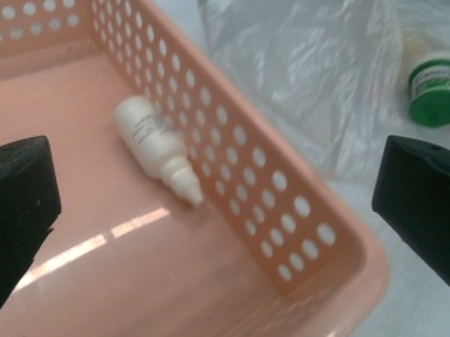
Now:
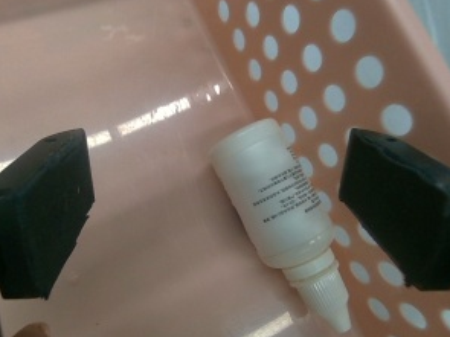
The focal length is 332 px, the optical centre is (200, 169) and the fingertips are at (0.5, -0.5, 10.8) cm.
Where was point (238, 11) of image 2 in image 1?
[124, 52]
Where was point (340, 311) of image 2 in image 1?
[191, 188]
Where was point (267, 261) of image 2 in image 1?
[149, 173]
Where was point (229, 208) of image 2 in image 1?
[128, 153]
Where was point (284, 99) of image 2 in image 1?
[150, 87]
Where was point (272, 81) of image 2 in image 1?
[144, 81]
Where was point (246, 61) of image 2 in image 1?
[134, 78]
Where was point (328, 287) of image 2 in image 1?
[181, 175]
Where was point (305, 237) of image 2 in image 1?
[161, 146]
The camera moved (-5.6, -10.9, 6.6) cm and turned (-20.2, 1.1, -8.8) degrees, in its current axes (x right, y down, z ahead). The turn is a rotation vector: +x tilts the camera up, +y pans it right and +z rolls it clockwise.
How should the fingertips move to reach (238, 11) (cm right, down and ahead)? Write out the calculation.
Match in image 1: (124, 52)
Lens distortion: small
Corrected for the turn = (124, 52) rotated by (20.2, -1.1, 8.8) degrees = (132, -121)
Parallax in y = -121 − 11 = -132 px
Pixels from centre = -121 − 169 = -290 px
Depth = (focal length × move down − pixels from centre × move ahead) / parallax = (332 × (-10.9) − (-290) × 6.6) / (-132) = (-3618.8 − (-1914)) / (-132) = -1704.8 / (-132) = 12.9 cm
Right of the camera = (x − centre x) × depth / focal length = (238 − 200) × 12.9 / 332 = 1.5 cm
Down from the camera = (y − centre y) × depth / focal length = (11 − 169) × 12.9 / 332 = -6.1 cm
Offset = (right, down, depth) − fingertips = (1.5, -6.1, 12.9) − (0.5, -0.5, 10.8) = (1.0, -5.6, 2.1) cm
If I closed now, would that point be between the fingertips? no
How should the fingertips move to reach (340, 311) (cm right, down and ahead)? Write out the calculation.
Match in image 1: (191, 188)
Lens distortion: small
Corrected for the turn = (191, 188) rotated by (20.2, -1.1, 8.8) degrees = (190, 66)
Parallax in y = 66 − 311 = -245 px
Pixels from centre = 66 − 169 = -103 px
Depth = (focal length × move down − pixels from centre × move ahead) / parallax = (332 × (-10.9) − (-103) × 6.6) / (-245) = (-3618.8 − (-679.8)) / (-245) = -2939 / (-245) = 12.0 cm
Right of the camera = (x − centre x) × depth / focal length = (340 − 200) × 12.0 / 332 = 5.1 cm
Down from the camera = (y − centre y) × depth / focal length = (311 − 169) × 12.0 / 332 = 5.1 cm
Offset = (right, down, depth) − fingertips = (5.1, 5.1, 12.0) − (0.5, -0.5, 10.8) = (4.6, 5.6, 1.2) cm
If I closed now, would that point be between the fingertips? no
